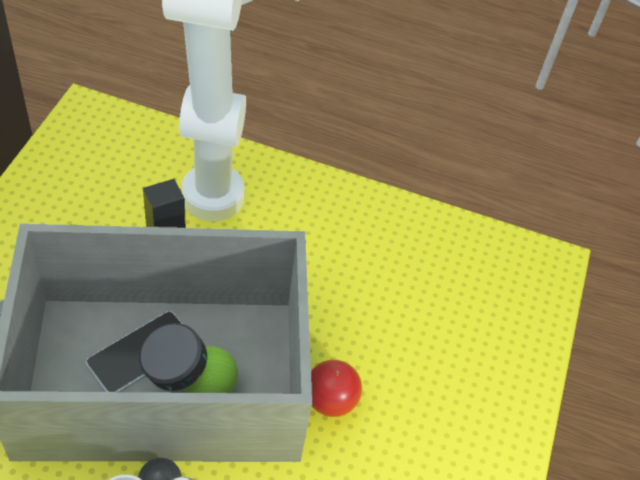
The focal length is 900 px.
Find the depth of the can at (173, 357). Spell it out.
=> one hundred seventeen centimetres
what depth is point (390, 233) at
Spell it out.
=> one hundred forty-seven centimetres
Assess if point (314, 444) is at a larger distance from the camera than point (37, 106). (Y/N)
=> N
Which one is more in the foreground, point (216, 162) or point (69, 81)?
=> point (216, 162)
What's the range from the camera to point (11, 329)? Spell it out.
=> one hundred twelve centimetres
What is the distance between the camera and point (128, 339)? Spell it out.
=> one hundred twenty-nine centimetres
